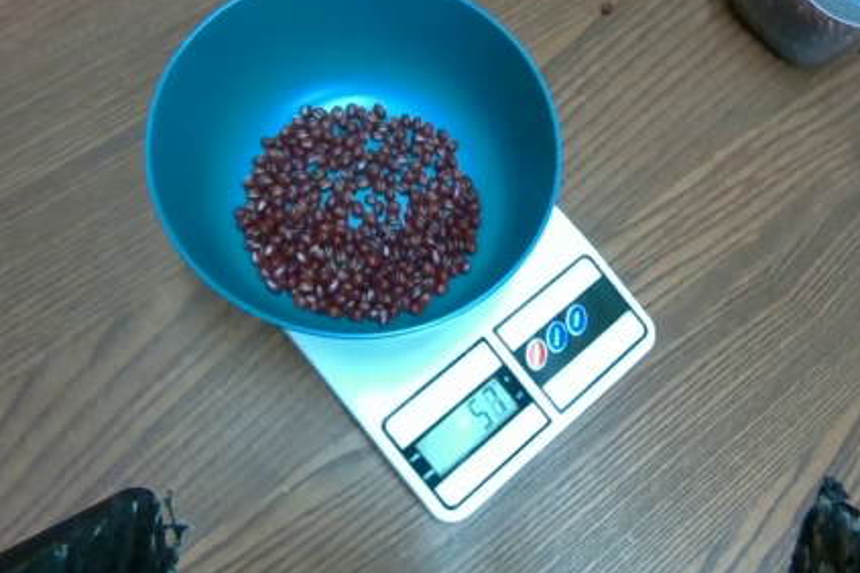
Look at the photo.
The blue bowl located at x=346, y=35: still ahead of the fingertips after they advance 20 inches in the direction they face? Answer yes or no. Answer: No.
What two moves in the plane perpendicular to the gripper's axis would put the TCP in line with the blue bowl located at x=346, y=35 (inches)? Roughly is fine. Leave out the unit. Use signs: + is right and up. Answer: [-3, 2]
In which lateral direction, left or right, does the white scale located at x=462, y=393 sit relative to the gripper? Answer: left
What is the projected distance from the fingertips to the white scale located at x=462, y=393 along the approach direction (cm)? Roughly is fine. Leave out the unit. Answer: 20
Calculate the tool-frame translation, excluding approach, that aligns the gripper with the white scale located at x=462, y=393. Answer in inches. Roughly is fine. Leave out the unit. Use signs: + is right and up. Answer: [-1, -5]
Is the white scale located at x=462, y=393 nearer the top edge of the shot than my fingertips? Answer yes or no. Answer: Yes.
